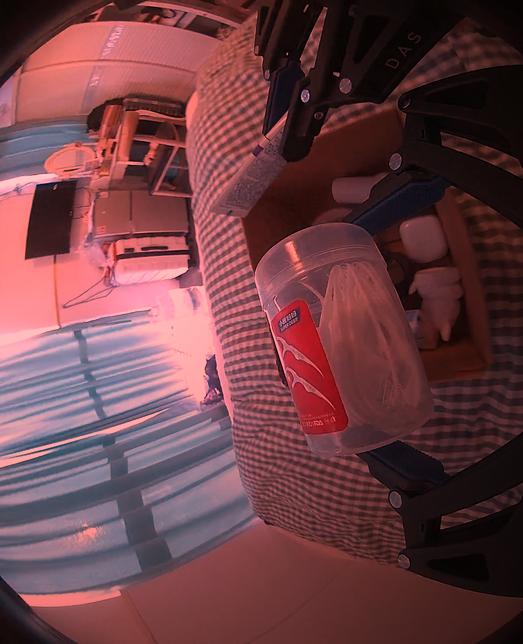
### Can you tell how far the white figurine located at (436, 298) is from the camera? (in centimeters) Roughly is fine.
19 cm

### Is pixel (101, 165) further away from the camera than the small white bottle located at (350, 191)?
Yes

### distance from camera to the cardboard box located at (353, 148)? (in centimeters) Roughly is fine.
18 cm

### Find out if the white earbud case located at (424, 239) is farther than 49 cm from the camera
No

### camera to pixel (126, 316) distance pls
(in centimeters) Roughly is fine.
188 cm

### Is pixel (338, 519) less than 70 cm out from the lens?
Yes

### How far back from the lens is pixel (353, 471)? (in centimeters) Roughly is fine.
31 cm

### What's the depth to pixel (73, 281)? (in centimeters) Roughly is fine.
148 cm

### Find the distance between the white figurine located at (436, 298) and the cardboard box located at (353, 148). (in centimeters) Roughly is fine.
16 cm

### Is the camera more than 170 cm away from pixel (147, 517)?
No

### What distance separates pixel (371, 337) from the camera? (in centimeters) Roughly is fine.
8 cm

